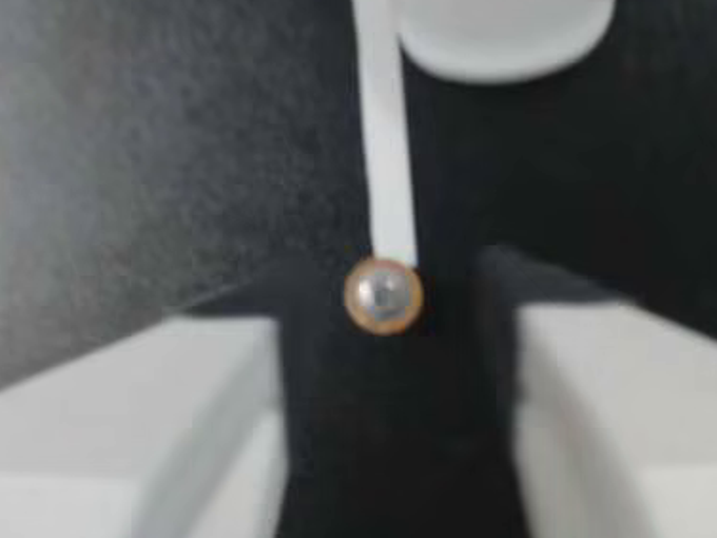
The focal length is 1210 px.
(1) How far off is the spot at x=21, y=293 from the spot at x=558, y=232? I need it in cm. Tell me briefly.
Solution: It comes to 12.0 cm.
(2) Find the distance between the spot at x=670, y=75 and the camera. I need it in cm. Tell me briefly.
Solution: About 26.6 cm.
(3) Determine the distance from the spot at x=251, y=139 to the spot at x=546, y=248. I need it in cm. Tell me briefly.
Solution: They're about 7.0 cm apart.
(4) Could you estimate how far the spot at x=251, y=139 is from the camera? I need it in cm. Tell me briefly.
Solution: Close to 27.2 cm.
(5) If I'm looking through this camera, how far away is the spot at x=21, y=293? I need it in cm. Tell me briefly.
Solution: Estimated at 27.3 cm.
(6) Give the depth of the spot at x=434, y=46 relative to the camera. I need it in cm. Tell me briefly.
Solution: It's about 25.9 cm away.
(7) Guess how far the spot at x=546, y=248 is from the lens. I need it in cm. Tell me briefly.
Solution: About 26.6 cm from the camera.
